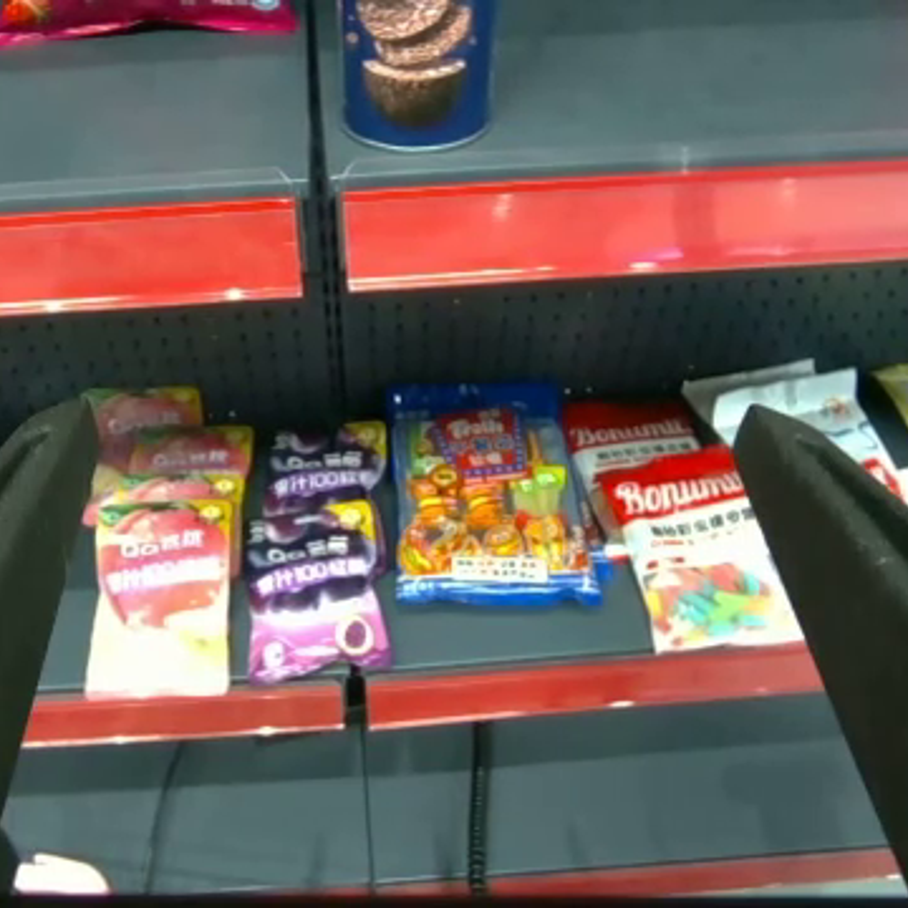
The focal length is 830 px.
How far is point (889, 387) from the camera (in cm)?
84.8
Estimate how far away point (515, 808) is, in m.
1.008
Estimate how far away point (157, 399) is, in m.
0.835
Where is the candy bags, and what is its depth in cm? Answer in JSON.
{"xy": [308, 546], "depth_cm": 73.1}
